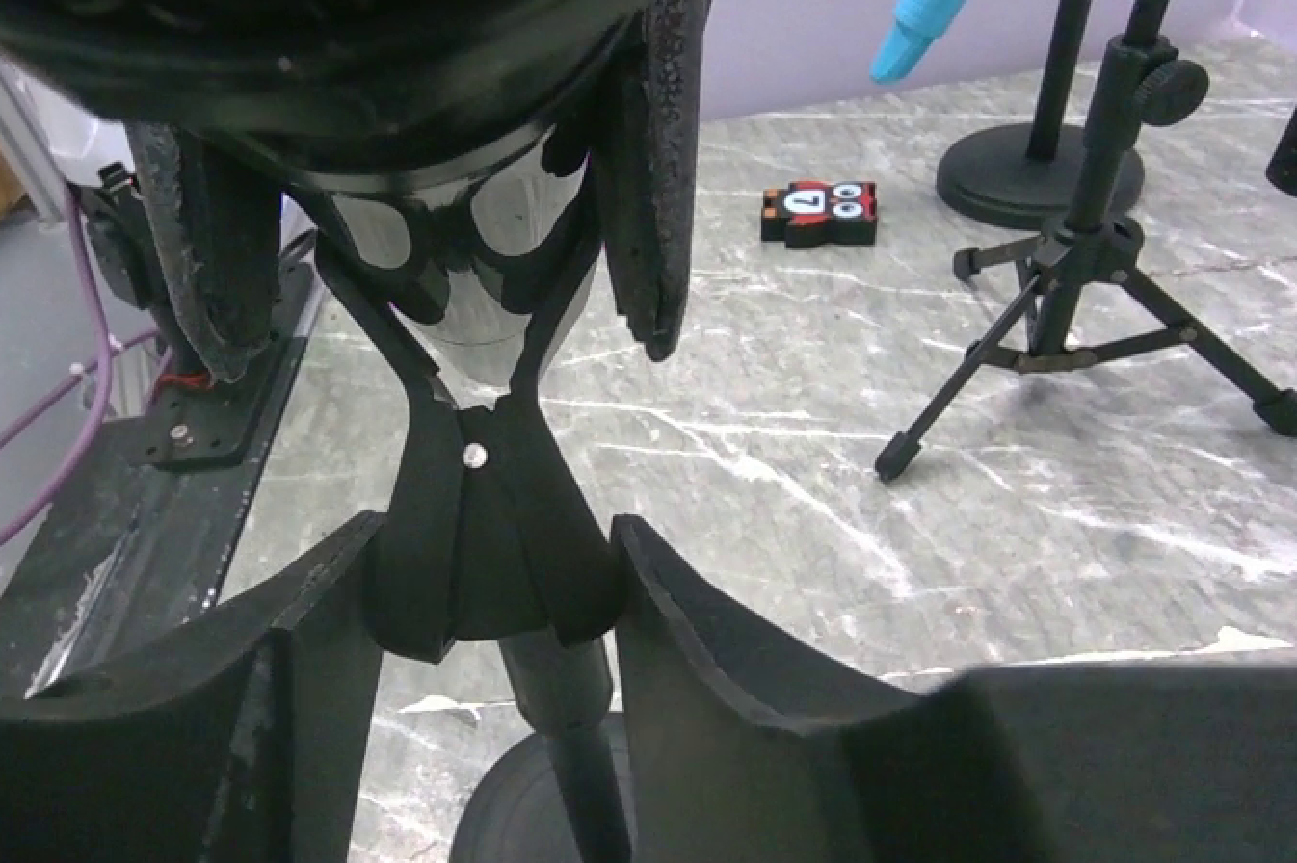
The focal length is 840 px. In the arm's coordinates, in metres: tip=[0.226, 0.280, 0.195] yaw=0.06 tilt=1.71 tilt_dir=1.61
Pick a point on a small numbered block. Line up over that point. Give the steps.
Small numbered block: at (812, 214)
Where the gripper would land: (497, 532)
Offset right in the picture ≈ 0.155 m
Offset up in the picture ≈ 0.382 m
Picture right, in the arm's axes = (cos(yaw), sin(yaw)) = (cos(0.06), sin(0.06)) = (0.998, 0.060)
Picture up, in the arm's axes = (-sin(yaw), cos(yaw)) = (-0.060, 0.998)
Move = offset right × picture right + offset up × picture up = 0.155 × (0.998, 0.060) + 0.382 × (-0.060, 0.998) = (0.132, 0.391) m
Goal = tip + move = (0.226, 0.280) + (0.132, 0.391) = (0.358, 0.671) m
Distance to move = √(0.132² + 0.391²) = 0.413 m
Lined up before the move (within 0.02 m)? 0.413 ≥ 0.02, so no
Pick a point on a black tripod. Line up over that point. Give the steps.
Black tripod: at (1153, 83)
Where the gripper would land: (497, 532)
Offset right in the picture ≈ 0.220 m
Offset up in the picture ≈ 0.197 m
Picture right, in the arm's axes = (cos(yaw), sin(yaw)) = (cos(0.06), sin(0.06)) = (0.998, 0.060)
Picture up, in the arm's axes = (-sin(yaw), cos(yaw)) = (-0.060, 0.998)
Move = offset right × picture right + offset up × picture up = 0.220 × (0.998, 0.060) + 0.197 × (-0.060, 0.998) = (0.208, 0.210) m
Goal = tip + move = (0.226, 0.280) + (0.208, 0.210) = (0.434, 0.490) m
Distance to move = √(0.208² + 0.210²) = 0.296 m
Lined up before the move (within 0.02 m)? 0.296 ≥ 0.02, so no
